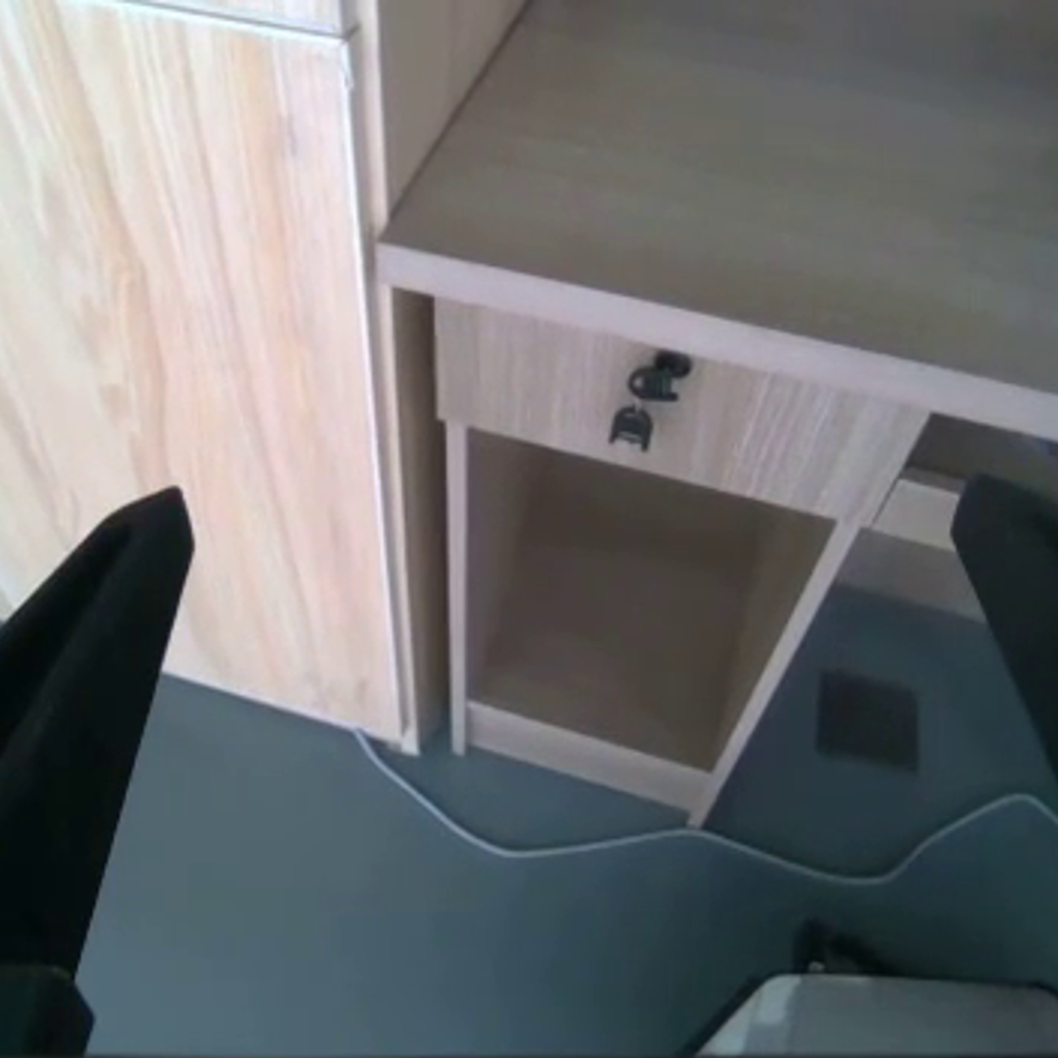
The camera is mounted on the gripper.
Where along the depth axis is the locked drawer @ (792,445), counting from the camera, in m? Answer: roughly 0.611 m
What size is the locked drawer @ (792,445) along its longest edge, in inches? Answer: roughly 11.6 in
